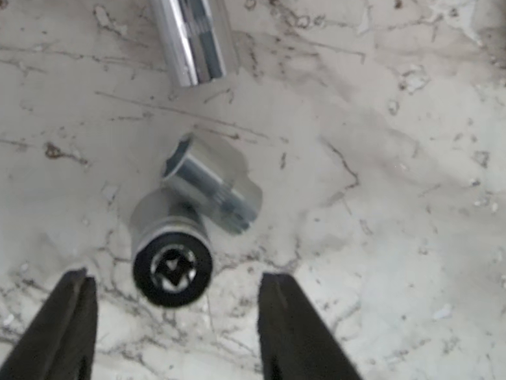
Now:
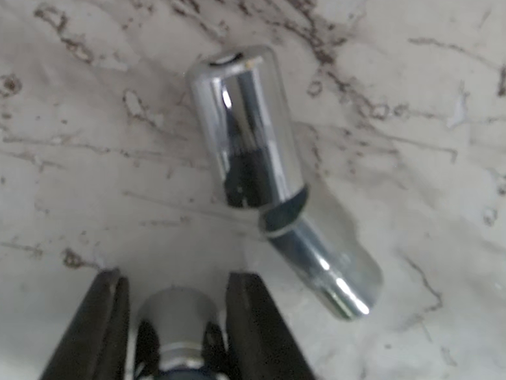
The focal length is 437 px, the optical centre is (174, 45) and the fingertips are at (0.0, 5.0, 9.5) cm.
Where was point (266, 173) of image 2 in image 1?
[209, 53]
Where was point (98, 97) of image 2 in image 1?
[73, 11]
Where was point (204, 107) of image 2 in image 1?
[159, 6]
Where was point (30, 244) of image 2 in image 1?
[16, 139]
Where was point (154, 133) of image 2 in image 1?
[119, 41]
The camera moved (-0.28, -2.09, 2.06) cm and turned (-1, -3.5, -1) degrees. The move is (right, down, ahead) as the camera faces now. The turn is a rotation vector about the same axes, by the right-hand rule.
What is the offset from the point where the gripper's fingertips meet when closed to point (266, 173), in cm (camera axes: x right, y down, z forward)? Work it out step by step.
Match in image 1: (209, 53)
Lens distortion: small
Corrected for the turn = (209, 53) rotated by (1, 3.5, 1) degrees = (236, 46)
Disparity in y = 46 - 173 = -127 px
Pixels from centre = 46 - 45 = 1 px
Depth = (focal length * move down - pixels from centre * move ahead) / disparity = (437 * (-2.09) - 1 * 2.06) / (-127) = (-913.33 - 2.06) / (-127) = -915.39 / (-127) = 7.2 cm
Right of the camera = (x - centre x) * depth / focal length = (266 - 174) * 7.2 / 437 = 1.5 cm
Down from the camera = (y - centre y) * depth / focal length = (173 - 45) * 7.2 / 437 = 2.1 cm
From the fingertips = (right, down, depth) - fingertips = (1.5, 2.1, 7.2) - (0.0, 5.0, 9.5) = (1.5, -2.9, -2.3) cm
Between the fingers? no
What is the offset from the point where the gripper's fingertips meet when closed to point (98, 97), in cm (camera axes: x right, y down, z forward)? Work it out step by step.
Match in image 1: (73, 11)
Lens distortion: small
Corrected for the turn = (73, 11) rotated by (1, 3.5, 1) degrees = (101, 2)
Disparity in y = 2 - 97 = -95 px
Pixels from centre = 2 - 45 = -43 px
Depth = (focal length * move down - pixels from centre * move ahead) / disparity = (437 * (-2.09) - (-43) * 2.06) / (-95) = (-913.33 - (-88.58)) / (-95) = -824.75 / (-95) = 8.7 cm
Right of the camera = (x - centre x) * depth / focal length = (98 - 174) * 8.7 / 437 = -1.5 cm
Down from the camera = (y - centre y) * depth / focal length = (97 - 45) * 8.7 / 437 = 1.0 cm
From the fingertips = (right, down, depth) - fingertips = (-1.5, 1.0, 8.7) - (0.0, 5.0, 9.5) = (-1.5, -4.0, -0.8) cm
Between the fingers? no
